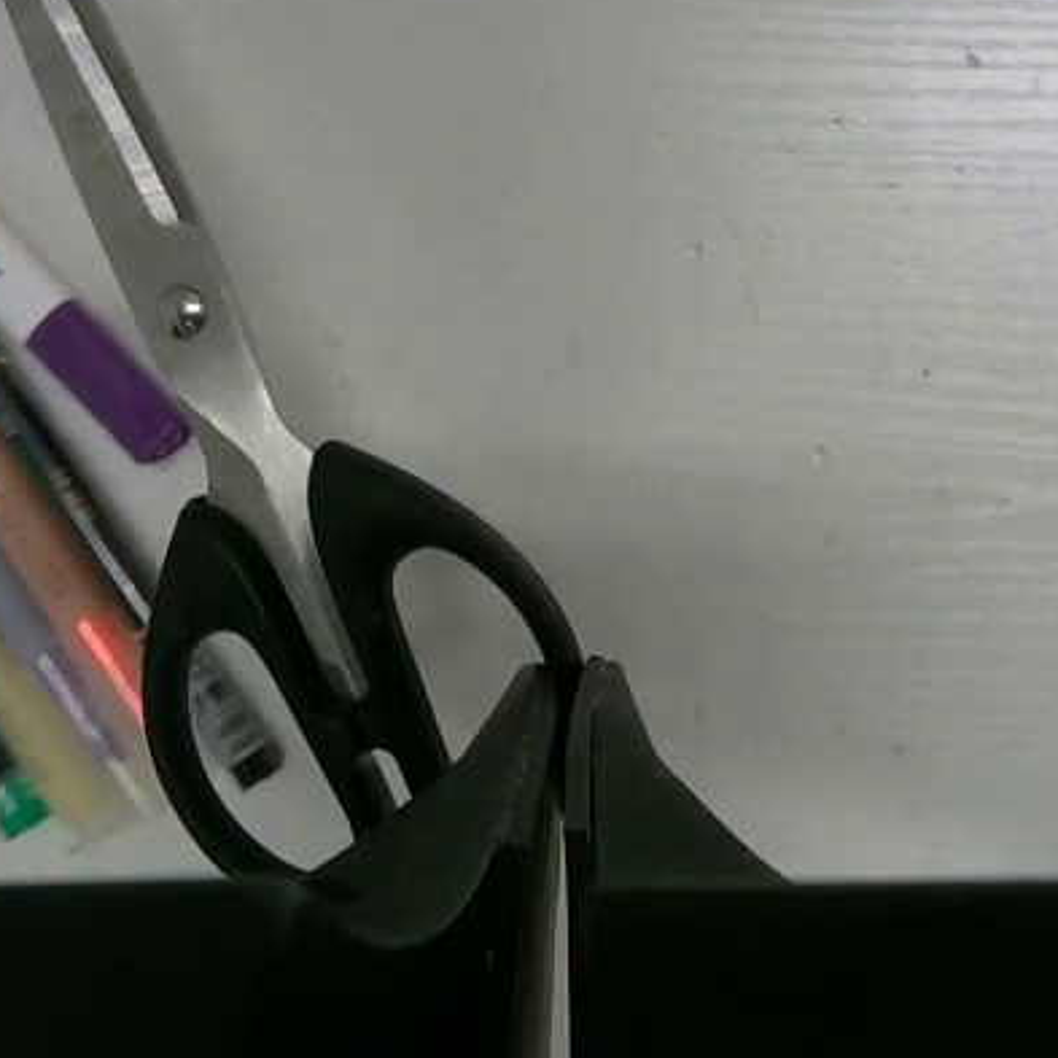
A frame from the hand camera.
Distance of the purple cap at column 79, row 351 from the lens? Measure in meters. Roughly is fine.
Approximately 0.19 m.
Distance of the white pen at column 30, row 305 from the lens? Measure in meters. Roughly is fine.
Approximately 0.19 m.
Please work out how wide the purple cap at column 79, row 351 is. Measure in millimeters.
roughly 12 mm
